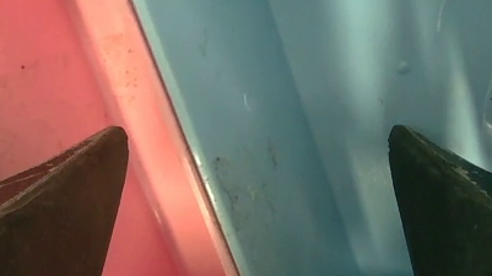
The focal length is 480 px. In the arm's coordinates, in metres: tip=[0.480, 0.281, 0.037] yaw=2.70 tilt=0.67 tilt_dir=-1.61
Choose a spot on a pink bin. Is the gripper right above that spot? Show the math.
Pink bin: at (12, 53)
Spot straight below the gripper: (269, 120)
Offset right in the image ≈ -0.072 m
Offset up in the image ≈ 0.024 m
Image right, in the arm's axes = (cos(yaw), sin(yaw)) = (cos(2.70), sin(2.70)) = (-0.904, 0.427)
Image up, in the arm's axes = (-sin(yaw), cos(yaw)) = (-0.427, -0.904)
Move = offset right * image right + offset up * image up = -0.072 * (-0.904, 0.427) + 0.024 * (-0.427, -0.904) = (0.055, -0.052) m
Goal = tip + move = (0.480, 0.281) + (0.055, -0.052) = (0.535, 0.229) m
Distance to move = sqrt(0.055^2 + (-0.052)^2) = 0.076 m
Lined up (within 0.02 m)? 0.076 >= 0.02, so no
